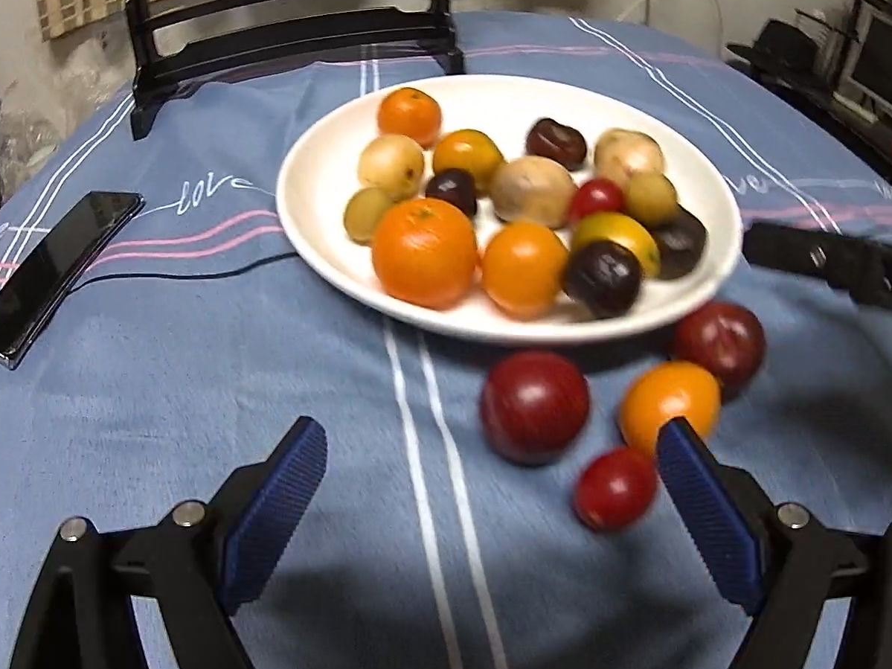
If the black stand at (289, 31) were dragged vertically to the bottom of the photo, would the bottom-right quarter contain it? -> no
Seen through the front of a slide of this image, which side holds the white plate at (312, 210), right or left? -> left
